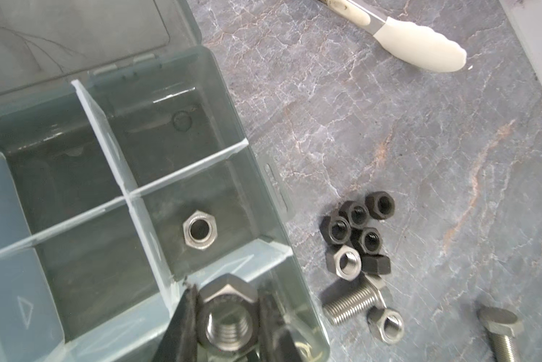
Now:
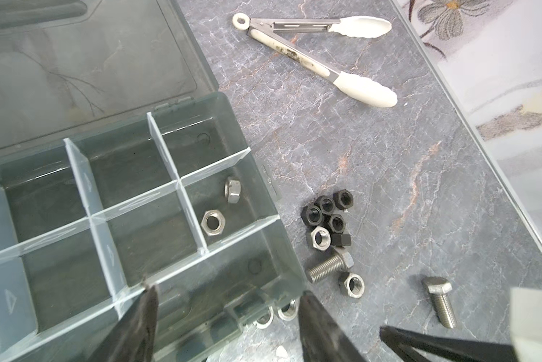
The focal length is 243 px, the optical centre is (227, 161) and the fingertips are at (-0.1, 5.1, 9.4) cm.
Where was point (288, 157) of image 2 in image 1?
[305, 145]
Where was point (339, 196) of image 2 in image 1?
[376, 201]
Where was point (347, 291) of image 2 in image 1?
[379, 333]
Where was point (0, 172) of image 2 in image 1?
out of view
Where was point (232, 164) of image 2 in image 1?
[223, 159]
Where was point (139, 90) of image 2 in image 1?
[87, 44]
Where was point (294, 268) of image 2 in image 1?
[313, 329]
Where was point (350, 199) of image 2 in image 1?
[390, 206]
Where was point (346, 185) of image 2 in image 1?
[384, 184]
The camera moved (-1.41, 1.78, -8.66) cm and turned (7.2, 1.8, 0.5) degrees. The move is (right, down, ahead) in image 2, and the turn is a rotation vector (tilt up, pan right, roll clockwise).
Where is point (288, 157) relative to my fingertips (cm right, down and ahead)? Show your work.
Same point in image 1: (305, 145)
Lens distortion: small
Without the rotation = (305, 145) rotated by (-7.2, -1.8, -0.5) degrees = (297, 175)
Parallax in y = 175 - 157 = 18 px
Pixels from centre = 175 - 161 = 14 px
Depth = (focal length × move down - pixels from centre × move ahead) / parallax = (243 × 1.78 - 14 × (-8.66)) / 18 = (432.54 - (-121.24)) / 18 = 553.78 / 18 = 30.8 cm
Right of the camera = (x - centre x) × depth / focal length = (288 - 227) × 30.8 / 243 = 7.7 cm
Down from the camera = (y - centre y) × depth / focal length = (157 - 161) × 30.8 / 243 = -0.5 cm
Offset = (right, down, depth) - fingertips = (7.7, -0.5, 30.8) - (-0.1, 5.1, 9.4) = (7.8, -5.6, 21.4) cm
Would the fingertips close on that exact spot? no
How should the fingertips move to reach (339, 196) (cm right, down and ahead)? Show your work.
Same point in image 1: (376, 201)
Lens distortion: small
Without the rotation = (376, 201) rotated by (-7.2, -1.8, -0.5) degrees = (370, 231)
Parallax in y = 231 - 196 = 35 px
Pixels from centre = 231 - 161 = 70 px
Depth = (focal length × move down - pixels from centre × move ahead) / parallax = (243 × 1.78 - 70 × (-8.66)) / 35 = (432.54 - (-606.2)) / 35 = 1038.74 / 35 = 29.7 cm
Right of the camera ≈ 13.7 cm
Down from the camera ≈ 3.9 cm
Offset = (right, down, depth) - fingertips = (13.7, 3.9, 29.7) - (-0.1, 5.1, 9.4) = (13.8, -1.2, 20.3) cm
Would the fingertips close on that exact spot? no
